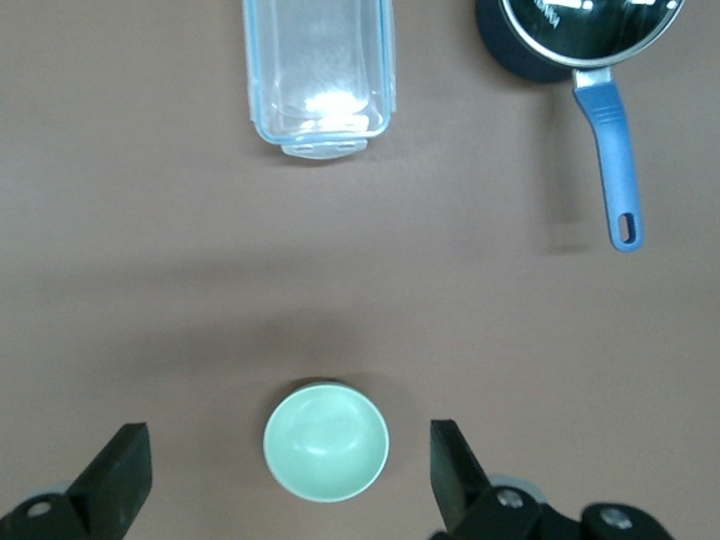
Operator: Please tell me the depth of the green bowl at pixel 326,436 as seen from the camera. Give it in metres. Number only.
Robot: 0.569
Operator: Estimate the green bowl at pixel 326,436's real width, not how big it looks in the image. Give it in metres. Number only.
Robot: 0.134
